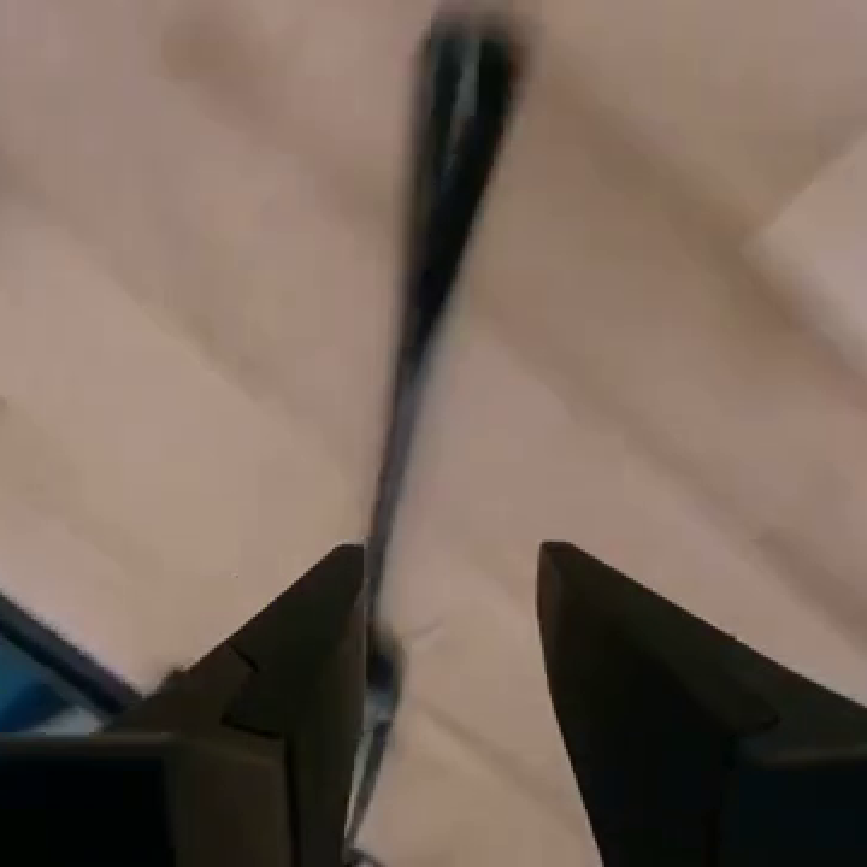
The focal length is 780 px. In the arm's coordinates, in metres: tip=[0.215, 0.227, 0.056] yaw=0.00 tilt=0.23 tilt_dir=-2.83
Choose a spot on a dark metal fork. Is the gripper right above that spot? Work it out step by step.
Dark metal fork: at (429, 314)
Going straight down, the gripper lands at: (502, 404)
Gap right in the picture ~ -0.016 m
Gap up in the picture ~ 0.018 m
Picture right, in the arm's axes = (cos(yaw), sin(yaw)) = (cos(0.00), sin(0.00)) = (1.000, 0.000)
Picture up, in the arm's axes = (-sin(yaw), cos(yaw)) = (0.000, 1.000)
Move = gap right * picture right + gap up * picture up = -0.016 * (1.000, 0.000) + 0.018 * (0.000, 1.000) = (-0.016, 0.018) m
Goal = tip + move = (0.215, 0.227) + (-0.016, 0.018) = (0.199, 0.245) m
Distance to move = sqrt((-0.016)**2 + 0.018**2) = 0.024 m
Lined up (within 0.02 m)? 0.024 >= 0.02, so no
